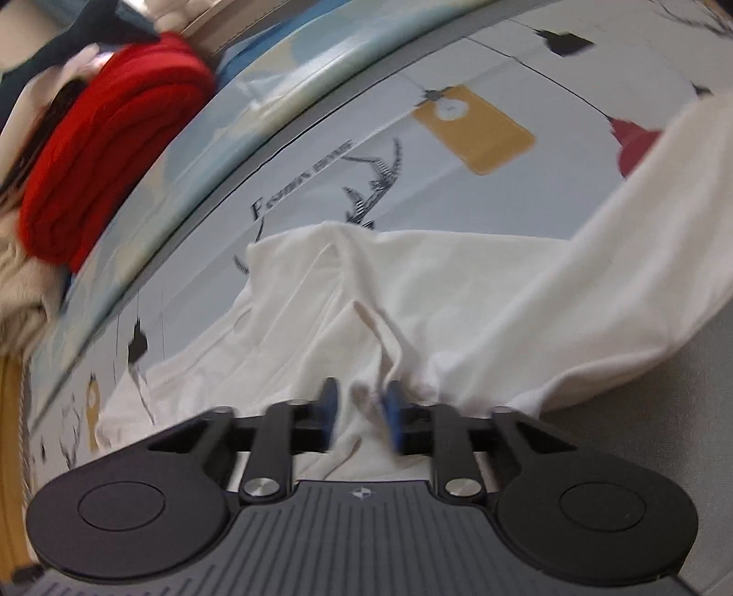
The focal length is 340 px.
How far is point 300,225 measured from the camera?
292 millimetres

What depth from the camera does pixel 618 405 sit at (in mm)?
139

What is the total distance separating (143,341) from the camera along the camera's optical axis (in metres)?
0.367

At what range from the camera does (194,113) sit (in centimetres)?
51.9

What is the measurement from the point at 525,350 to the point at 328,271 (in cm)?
14.2

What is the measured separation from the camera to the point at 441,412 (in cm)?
9.5

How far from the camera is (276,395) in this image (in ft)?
0.723

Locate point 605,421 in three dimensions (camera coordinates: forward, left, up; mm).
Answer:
(140, -127, -59)

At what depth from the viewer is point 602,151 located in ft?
0.606

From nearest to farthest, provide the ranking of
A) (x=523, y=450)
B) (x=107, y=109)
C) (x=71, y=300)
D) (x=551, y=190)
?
(x=523, y=450) → (x=551, y=190) → (x=107, y=109) → (x=71, y=300)

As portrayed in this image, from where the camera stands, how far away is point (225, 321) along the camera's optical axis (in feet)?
0.977

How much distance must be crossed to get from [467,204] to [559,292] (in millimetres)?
98

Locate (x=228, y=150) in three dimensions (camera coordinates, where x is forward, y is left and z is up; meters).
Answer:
(0.396, 0.178, 0.209)

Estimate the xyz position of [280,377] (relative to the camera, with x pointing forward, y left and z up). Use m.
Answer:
(0.244, 0.061, -0.051)

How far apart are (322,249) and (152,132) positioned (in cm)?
53.5

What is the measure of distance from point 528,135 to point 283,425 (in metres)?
0.257

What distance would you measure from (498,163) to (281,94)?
0.334 metres

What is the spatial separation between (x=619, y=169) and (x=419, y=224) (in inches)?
6.12

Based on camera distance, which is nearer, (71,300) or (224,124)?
(224,124)

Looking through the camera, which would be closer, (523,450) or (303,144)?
(523,450)

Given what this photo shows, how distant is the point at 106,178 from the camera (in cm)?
51.7

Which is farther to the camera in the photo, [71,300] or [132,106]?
[71,300]

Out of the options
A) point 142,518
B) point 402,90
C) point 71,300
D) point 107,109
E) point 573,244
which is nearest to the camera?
point 142,518
